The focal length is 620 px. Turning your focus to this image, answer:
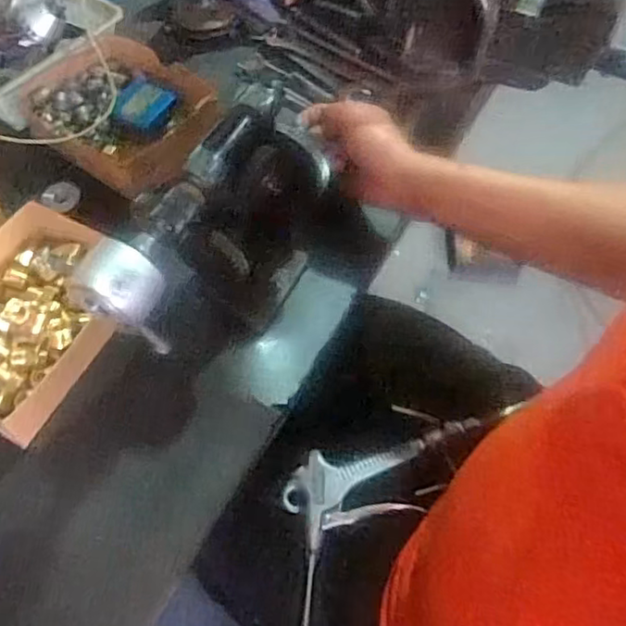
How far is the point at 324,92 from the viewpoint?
63.4 cm

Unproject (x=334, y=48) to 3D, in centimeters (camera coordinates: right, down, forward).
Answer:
(2.2, -29.7, 67.0)

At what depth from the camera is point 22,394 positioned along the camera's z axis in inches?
16.94

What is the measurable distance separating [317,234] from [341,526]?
0.807 ft

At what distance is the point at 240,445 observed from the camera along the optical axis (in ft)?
1.570

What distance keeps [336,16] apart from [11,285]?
1.551ft

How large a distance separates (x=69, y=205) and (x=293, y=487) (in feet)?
1.072

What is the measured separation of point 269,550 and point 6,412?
25.4 centimetres

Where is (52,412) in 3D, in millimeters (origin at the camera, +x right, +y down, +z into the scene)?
(-191, 71, 443)

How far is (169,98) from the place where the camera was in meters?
0.571

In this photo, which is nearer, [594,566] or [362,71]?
[594,566]

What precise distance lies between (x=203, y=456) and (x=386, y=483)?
17.9 centimetres

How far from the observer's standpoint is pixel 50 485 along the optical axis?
1.471 feet

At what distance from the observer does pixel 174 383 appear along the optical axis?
471 mm

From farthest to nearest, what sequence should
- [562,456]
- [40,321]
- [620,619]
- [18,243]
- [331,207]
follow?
1. [331,207]
2. [18,243]
3. [40,321]
4. [562,456]
5. [620,619]

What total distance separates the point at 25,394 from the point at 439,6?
1.672 feet

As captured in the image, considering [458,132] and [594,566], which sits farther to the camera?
[458,132]

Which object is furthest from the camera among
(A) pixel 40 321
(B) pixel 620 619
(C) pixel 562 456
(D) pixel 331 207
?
(D) pixel 331 207

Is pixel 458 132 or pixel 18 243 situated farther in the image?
pixel 458 132

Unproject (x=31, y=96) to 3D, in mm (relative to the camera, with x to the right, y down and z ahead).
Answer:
(-282, -216, 563)

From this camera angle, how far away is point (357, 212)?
555 mm

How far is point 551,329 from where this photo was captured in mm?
1234

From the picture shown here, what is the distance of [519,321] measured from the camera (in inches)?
49.13
